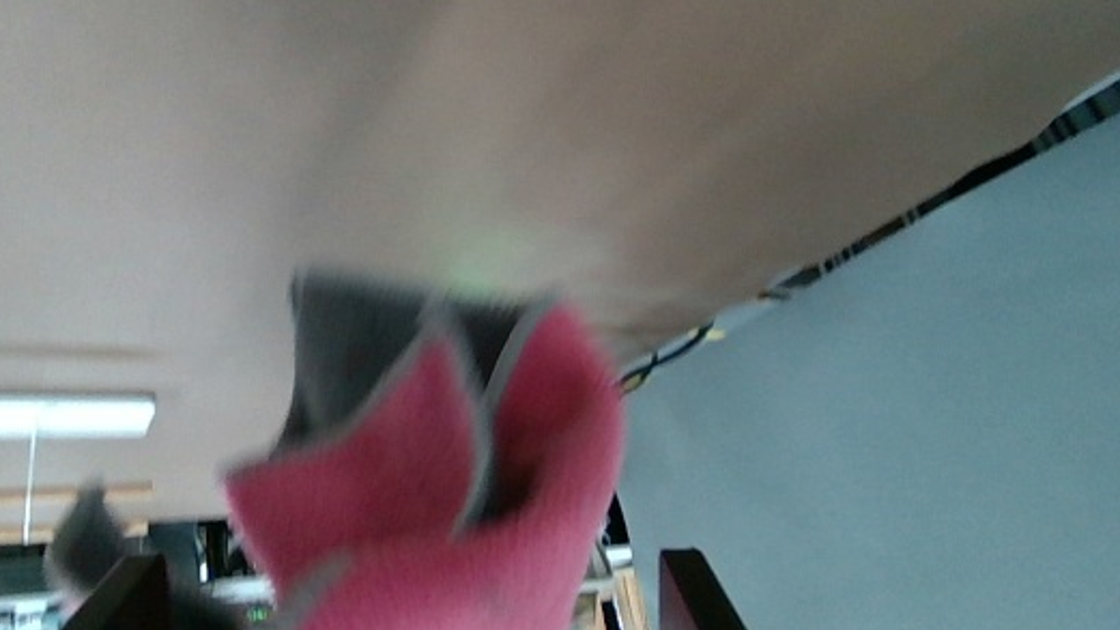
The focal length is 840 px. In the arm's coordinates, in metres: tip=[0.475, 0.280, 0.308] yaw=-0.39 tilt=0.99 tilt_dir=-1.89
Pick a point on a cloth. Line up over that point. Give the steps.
Cloth: at (424, 577)
Going straight down, the gripper lands at: (417, 559)
Gap right in the picture ≈ 0.001 m
Gap up in the picture ≈ 0.010 m (measured parallel to the ground, though from here the point appears below the landing spot)
Picture right, in the arm's axes = (cos(yaw), sin(yaw)) = (cos(-0.39), sin(-0.39)) = (0.925, -0.380)
Picture up, in the arm's axes = (-sin(yaw), cos(yaw)) = (0.380, 0.925)
Move = gap right · picture right + gap up · picture up = 0.001 · (0.925, -0.380) + 0.010 · (0.380, 0.925) = (0.005, 0.009) m
Goal = tip + move = (0.475, 0.280) + (0.005, 0.009) = (0.480, 0.289) m
Length of the move = √(0.005² + 0.009²) = 0.010 m
Already lined up (within 0.02 m)? 0.010 < 0.02, so yes
